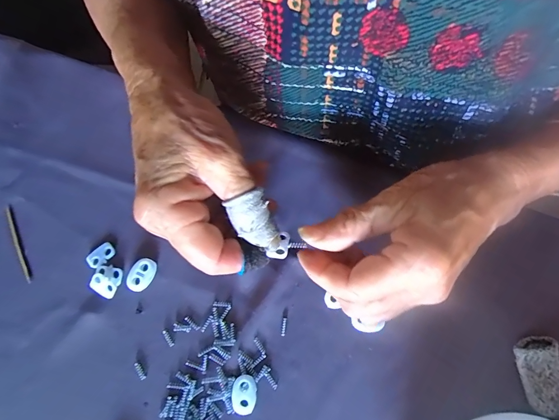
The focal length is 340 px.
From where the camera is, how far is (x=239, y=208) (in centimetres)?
18.0

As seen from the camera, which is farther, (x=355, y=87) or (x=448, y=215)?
(x=355, y=87)

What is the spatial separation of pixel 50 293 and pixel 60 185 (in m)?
0.078

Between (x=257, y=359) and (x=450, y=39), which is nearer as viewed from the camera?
(x=450, y=39)

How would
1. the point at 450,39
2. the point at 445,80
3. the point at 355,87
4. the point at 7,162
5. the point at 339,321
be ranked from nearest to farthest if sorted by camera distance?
the point at 450,39
the point at 445,80
the point at 355,87
the point at 339,321
the point at 7,162

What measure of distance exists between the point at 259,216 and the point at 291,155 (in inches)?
3.61

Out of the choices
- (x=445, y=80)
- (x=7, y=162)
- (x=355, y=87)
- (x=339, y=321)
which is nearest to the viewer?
(x=445, y=80)

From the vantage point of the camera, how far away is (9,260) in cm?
24.9

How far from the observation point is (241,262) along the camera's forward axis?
0.186 metres

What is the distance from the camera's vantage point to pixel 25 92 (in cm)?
28.3

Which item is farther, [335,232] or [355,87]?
[355,87]

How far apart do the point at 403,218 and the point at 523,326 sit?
140mm

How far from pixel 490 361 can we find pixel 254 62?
254 mm

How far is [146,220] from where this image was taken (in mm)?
169

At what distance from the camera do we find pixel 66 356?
0.760ft

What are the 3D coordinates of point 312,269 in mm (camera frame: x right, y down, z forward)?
(19, 33, 189)

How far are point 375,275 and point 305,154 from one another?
0.416ft

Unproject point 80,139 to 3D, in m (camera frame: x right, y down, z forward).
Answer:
(-0.153, -0.055, 0.273)

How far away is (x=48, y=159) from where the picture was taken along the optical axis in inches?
10.54

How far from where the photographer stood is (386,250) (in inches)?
6.59

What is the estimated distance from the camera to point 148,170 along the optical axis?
17.3cm

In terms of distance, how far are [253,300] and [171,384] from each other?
73 mm

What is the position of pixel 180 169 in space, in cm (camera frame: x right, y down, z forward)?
(-4.9, -2.0, 17.2)
